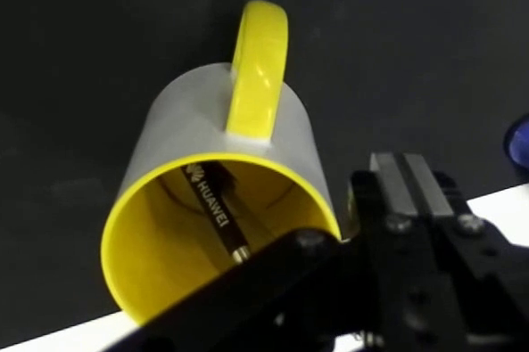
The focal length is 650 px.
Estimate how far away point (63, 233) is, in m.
0.331
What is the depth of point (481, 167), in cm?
32.5
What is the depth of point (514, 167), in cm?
32.6
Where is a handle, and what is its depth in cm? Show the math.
Pixel: (261, 41)
Endpoints: (232, 65), (283, 74)
Span in the image = √((283 − 232)² + (74 − 65)²) = 52 px
True span ≈ 1.7 cm
Depth = focal length × true span / span in the image = 650 × 1.7 / 52 = 21.2 cm
